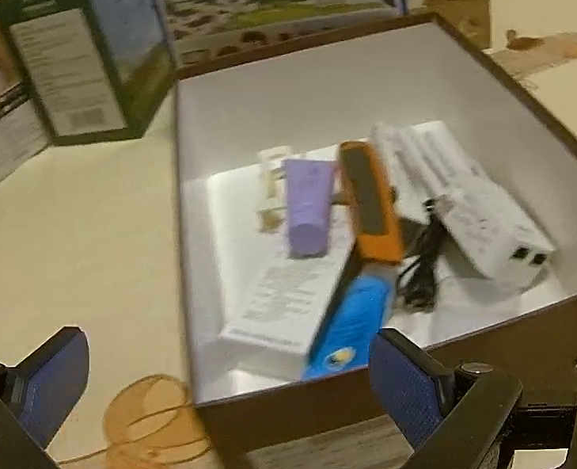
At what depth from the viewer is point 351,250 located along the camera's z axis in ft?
1.37

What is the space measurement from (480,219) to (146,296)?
26.3cm

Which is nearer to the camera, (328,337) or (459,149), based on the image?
(328,337)

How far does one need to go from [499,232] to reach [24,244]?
0.43m

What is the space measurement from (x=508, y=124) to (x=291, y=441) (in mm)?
286

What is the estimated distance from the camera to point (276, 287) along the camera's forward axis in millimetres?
399

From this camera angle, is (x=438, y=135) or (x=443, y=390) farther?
(x=438, y=135)

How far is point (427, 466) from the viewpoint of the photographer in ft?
0.23

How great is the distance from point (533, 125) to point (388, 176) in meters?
0.12

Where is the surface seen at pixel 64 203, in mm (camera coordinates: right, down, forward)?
(-231, -30, 584)

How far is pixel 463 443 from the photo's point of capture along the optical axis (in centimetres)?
7.5

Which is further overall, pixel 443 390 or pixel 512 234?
pixel 512 234

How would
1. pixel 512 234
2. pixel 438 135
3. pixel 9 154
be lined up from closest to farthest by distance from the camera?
pixel 512 234 → pixel 438 135 → pixel 9 154

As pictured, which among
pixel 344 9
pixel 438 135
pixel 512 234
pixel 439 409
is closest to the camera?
pixel 439 409

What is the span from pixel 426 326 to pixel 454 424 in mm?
323

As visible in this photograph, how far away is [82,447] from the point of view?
0.37m

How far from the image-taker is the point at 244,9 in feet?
1.64

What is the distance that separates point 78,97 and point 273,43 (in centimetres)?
24.8

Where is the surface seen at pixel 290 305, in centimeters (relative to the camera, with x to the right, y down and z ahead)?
(0.2, 4.6, 38.5)

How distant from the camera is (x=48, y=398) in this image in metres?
0.10

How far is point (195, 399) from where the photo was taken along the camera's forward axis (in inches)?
9.76

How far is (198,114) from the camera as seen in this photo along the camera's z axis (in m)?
0.52

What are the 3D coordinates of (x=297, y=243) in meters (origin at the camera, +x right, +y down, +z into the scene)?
(0.006, 0.006, 0.410)
